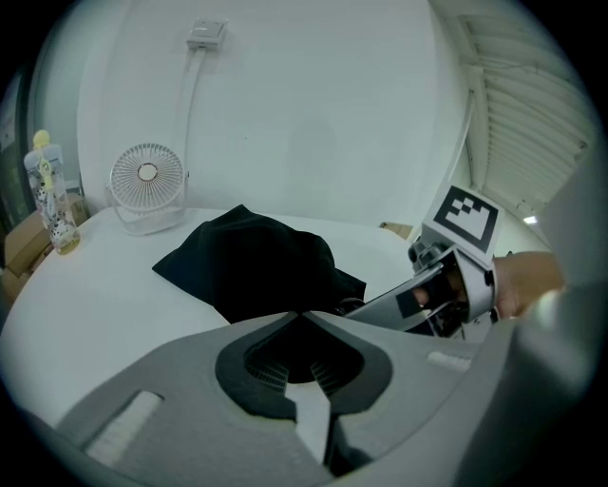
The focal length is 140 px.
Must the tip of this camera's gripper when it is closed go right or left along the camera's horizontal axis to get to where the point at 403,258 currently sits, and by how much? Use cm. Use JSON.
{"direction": "right", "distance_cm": 34.2}

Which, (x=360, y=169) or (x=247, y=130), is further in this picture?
(x=360, y=169)

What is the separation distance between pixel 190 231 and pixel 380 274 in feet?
1.478

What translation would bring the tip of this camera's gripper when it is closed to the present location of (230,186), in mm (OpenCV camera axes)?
(-234, -227, 304)

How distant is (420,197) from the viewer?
3.176 ft

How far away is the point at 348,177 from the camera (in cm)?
57.7

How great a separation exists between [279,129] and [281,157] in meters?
0.087

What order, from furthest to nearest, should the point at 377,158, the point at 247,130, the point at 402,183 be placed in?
the point at 402,183 > the point at 377,158 > the point at 247,130

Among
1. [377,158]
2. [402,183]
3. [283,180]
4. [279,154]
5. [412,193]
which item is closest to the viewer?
[279,154]

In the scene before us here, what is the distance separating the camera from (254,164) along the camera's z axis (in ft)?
1.332

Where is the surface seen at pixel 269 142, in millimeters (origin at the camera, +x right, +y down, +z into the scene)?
(-99, -306, 385)

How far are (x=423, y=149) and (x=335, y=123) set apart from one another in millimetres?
751

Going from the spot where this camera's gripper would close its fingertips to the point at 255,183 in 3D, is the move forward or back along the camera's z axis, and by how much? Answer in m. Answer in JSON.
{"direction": "forward", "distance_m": 0.331}

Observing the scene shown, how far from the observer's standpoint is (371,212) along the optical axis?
30.69 inches

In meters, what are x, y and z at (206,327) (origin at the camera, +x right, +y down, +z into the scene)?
(-0.113, 0.102, 0.137)

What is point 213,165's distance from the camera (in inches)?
14.06

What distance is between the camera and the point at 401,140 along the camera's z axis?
0.570 metres

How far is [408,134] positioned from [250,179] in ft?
2.815

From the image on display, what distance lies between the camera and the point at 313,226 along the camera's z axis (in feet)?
1.459

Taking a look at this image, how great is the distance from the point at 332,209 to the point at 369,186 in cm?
23.9

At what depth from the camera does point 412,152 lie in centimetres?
65.5

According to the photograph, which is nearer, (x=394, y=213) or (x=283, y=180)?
(x=283, y=180)

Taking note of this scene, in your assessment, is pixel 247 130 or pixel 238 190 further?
pixel 238 190

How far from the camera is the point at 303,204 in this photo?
564mm

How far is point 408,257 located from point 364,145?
1.597 ft

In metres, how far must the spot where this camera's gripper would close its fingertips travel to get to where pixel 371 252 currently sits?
0.357

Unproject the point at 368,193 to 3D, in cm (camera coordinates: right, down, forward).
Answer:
(34.3, -24.8, 68.2)
